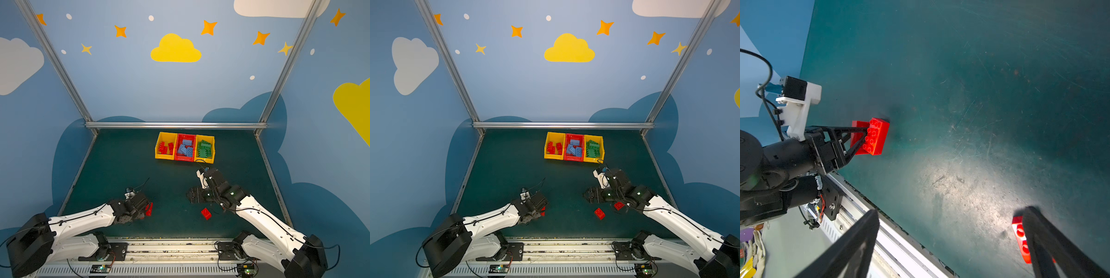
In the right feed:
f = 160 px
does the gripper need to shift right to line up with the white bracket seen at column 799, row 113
nope
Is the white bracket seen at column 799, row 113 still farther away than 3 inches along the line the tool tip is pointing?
yep
